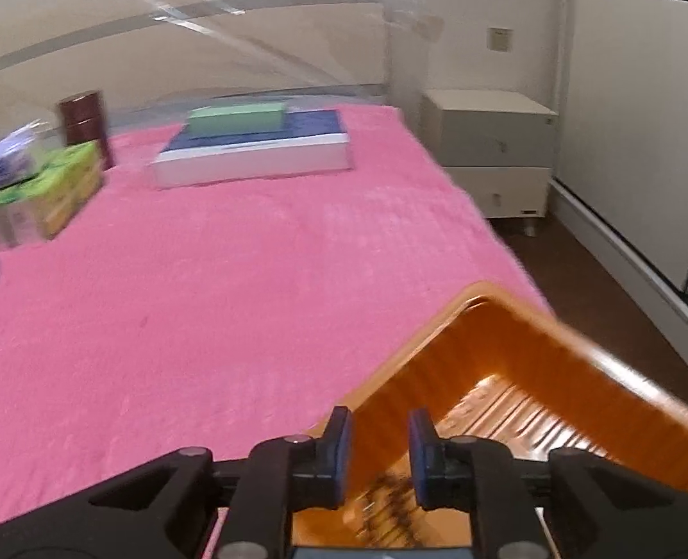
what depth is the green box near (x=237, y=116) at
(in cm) approx. 88.5 cm
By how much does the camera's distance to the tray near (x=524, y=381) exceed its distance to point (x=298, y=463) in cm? approx. 21.3 cm
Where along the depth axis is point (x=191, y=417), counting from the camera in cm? approx. 38.0 cm
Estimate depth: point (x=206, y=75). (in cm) approx. 146.2 cm
